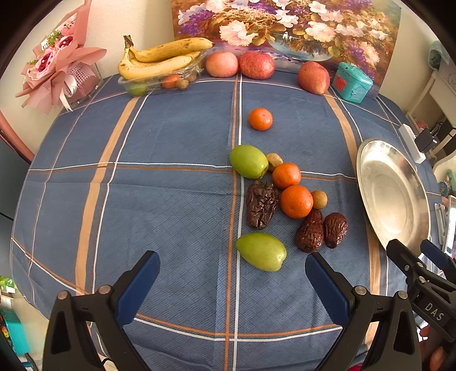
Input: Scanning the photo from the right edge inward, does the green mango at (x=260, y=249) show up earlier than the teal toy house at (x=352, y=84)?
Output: no
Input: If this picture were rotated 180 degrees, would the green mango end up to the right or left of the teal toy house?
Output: right
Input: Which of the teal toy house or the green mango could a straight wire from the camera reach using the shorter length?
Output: the green mango
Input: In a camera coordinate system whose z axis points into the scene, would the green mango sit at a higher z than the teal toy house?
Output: no
